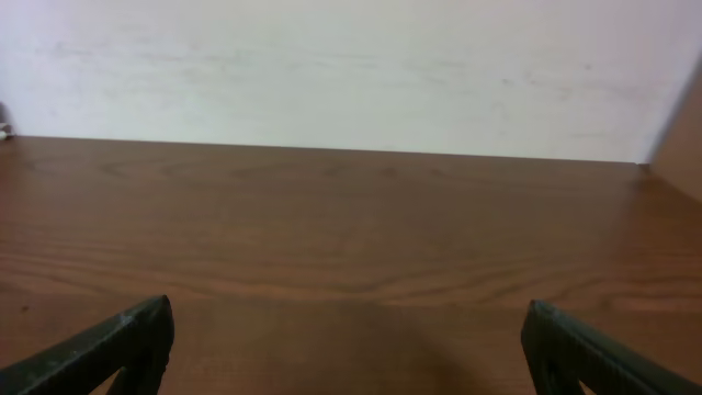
- point column 491, row 206 camera range: 47.5 centimeters
- point column 86, row 209 → point column 613, row 196 length: 71.2 centimeters
- point column 613, row 196 z distance from camera: 51.6 centimeters
- line length point column 453, row 157 to point column 378, row 47: 22.0 centimeters
- measured depth of point column 562, row 130: 59.6 centimeters
- distance from camera to point column 453, row 157: 60.9 centimeters
